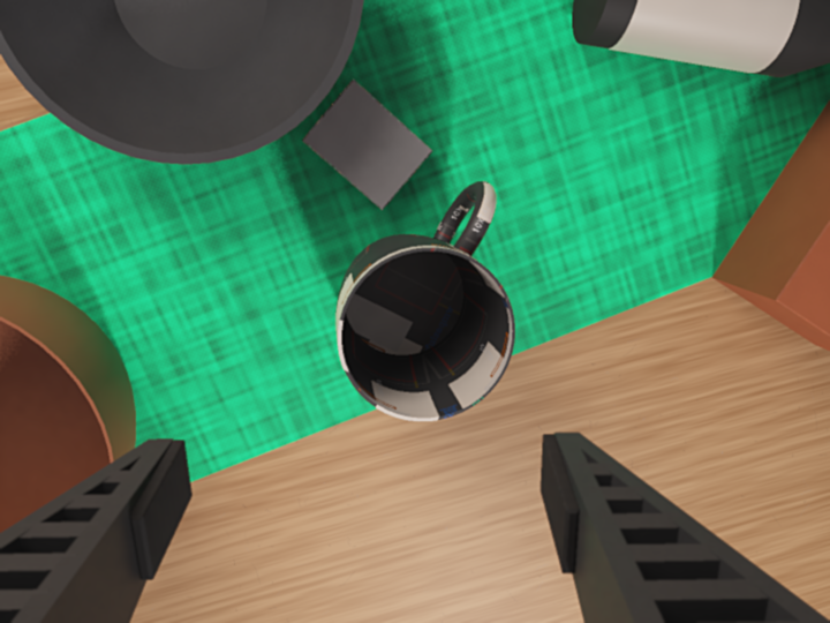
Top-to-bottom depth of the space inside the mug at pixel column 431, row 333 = 8.7 centimeters
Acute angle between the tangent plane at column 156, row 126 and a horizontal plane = 54°
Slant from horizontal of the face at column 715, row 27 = 29°
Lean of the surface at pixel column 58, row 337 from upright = 1°
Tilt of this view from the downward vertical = 15°
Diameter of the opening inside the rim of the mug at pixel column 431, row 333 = 7.9 centimeters
